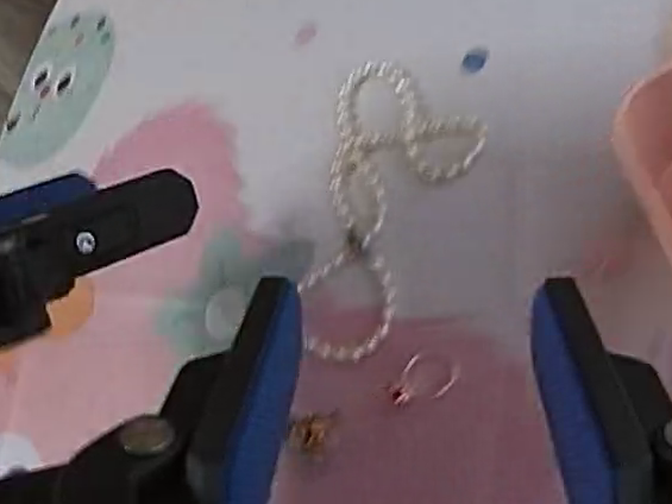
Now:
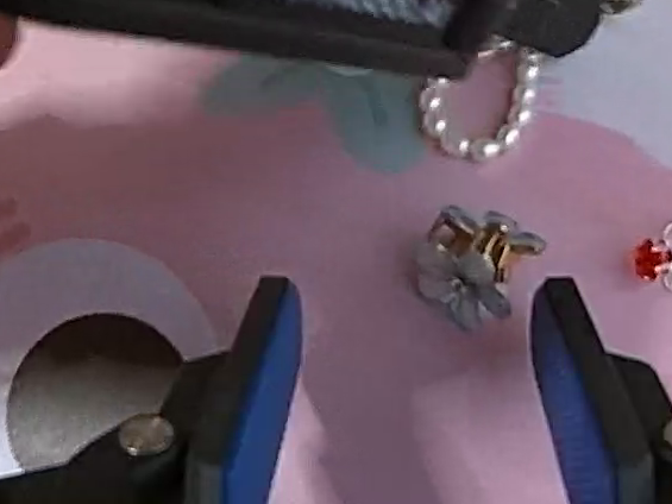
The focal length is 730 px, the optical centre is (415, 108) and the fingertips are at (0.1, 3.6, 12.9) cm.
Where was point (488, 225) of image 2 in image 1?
[302, 420]
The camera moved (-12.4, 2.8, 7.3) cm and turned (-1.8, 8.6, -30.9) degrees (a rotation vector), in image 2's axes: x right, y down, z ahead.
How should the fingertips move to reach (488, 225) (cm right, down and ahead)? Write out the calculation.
Same point in image 1: (302, 420)
Lens distortion: too large to triangulate
Estimated depth ≈ 13.6 cm
Right of the camera = (x - centre x) × depth / focal length = (488 - 415) × 13.6 / 730 = 1.4 cm
Down from the camera = (y - centre y) × depth / focal length = (225 - 108) × 13.6 / 730 = 2.2 cm
From the fingertips = (right, down, depth) - fingertips = (1.4, 2.2, 13.6) - (0.1, 3.6, 12.9) = (1.3, -1.4, 0.7) cm
Between the fingers? maybe
